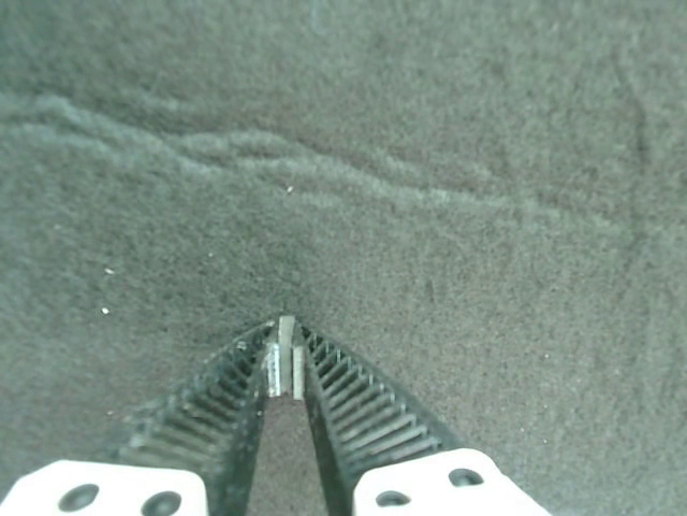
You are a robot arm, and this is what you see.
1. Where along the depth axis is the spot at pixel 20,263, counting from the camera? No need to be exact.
5 inches.
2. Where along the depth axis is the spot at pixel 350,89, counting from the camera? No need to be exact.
5 inches.
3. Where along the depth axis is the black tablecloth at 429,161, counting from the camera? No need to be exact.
6 inches.
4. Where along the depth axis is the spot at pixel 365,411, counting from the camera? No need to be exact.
4 inches.
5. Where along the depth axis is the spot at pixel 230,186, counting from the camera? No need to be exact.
5 inches.
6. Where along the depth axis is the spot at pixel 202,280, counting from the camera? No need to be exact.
6 inches.
